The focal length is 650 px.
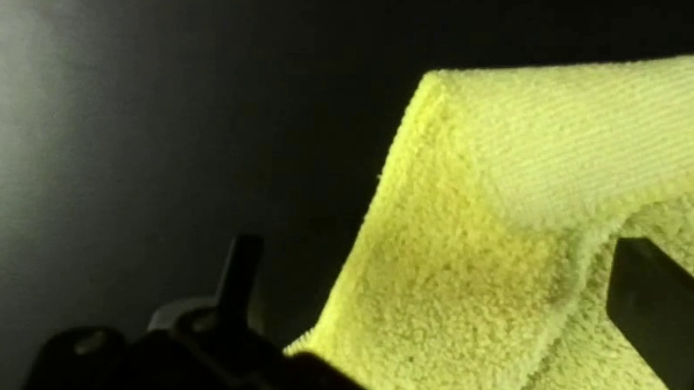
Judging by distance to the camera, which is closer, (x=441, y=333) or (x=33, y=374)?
(x=33, y=374)

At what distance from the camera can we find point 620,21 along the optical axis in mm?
173

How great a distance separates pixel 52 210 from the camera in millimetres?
198

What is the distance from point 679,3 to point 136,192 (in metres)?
0.160

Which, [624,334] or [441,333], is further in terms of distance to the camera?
[441,333]

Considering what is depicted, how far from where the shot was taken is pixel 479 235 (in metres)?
0.170

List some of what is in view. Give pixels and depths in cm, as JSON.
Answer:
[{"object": "towel", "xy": [447, 288], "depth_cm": 17.7}]

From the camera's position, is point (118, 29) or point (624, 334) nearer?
point (624, 334)

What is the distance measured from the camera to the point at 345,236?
0.633ft

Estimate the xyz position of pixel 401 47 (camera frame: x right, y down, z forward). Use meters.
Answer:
(0.015, -0.041, 0.178)

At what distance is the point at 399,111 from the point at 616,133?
5.6 cm

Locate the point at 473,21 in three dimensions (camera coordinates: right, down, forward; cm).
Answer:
(3.4, -4.7, 17.5)

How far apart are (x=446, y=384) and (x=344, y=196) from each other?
0.196ft

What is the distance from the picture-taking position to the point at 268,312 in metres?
0.201

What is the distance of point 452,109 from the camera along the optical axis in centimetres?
16.9

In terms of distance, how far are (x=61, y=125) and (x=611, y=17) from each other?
0.521ft

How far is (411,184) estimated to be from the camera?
178 millimetres

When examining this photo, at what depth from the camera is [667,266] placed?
142 mm
